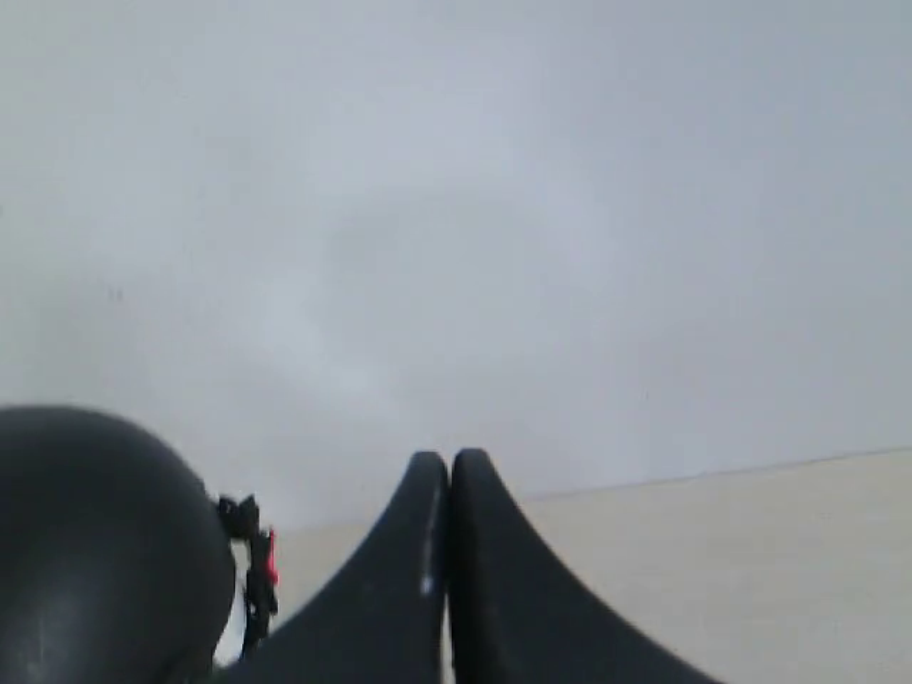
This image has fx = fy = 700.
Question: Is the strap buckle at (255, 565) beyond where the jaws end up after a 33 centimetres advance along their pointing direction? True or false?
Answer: False.

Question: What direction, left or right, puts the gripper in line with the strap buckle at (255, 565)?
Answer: Left.

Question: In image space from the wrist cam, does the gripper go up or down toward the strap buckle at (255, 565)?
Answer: Down.

